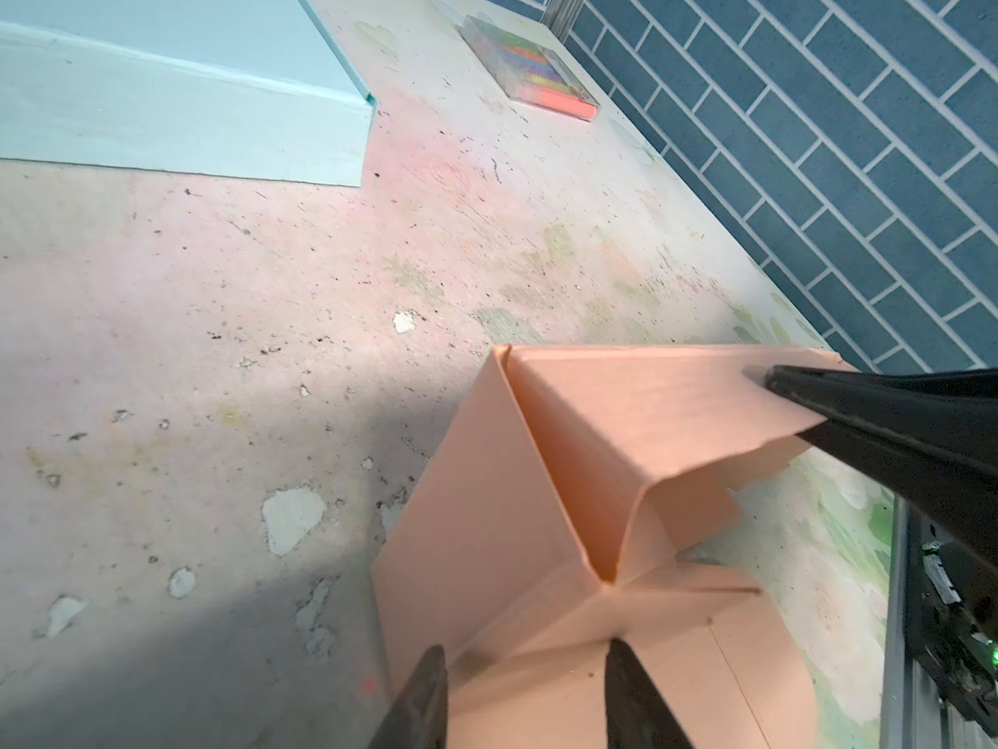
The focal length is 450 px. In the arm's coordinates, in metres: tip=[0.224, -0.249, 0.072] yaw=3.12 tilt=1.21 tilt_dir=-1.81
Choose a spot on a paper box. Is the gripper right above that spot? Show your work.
Paper box: pixel (595, 451)
Where the gripper would land: (411, 708)
Gap right in the picture: about -0.012 m (measured in the arm's xy plane; from this camera angle, the point appears right of the landing spot)
Gap up in the picture: about 0.019 m
Picture right, in the arm's axes = (cos(yaw), sin(yaw)) = (cos(3.12), sin(3.12)) = (-1.000, 0.022)
Picture up, in the arm's axes = (-sin(yaw), cos(yaw)) = (-0.022, -1.000)
Move = gap right * picture right + gap up * picture up = -0.012 * (-1.000, 0.022) + 0.019 * (-0.022, -1.000) = (0.012, -0.019) m
Target = tip + move = (0.224, -0.249) + (0.012, -0.019) = (0.236, -0.268) m
Length of the move = sqrt(0.012^2 + (-0.019)^2) = 0.022 m
Lined up (within 0.02 m)? 0.022 >= 0.02, so no
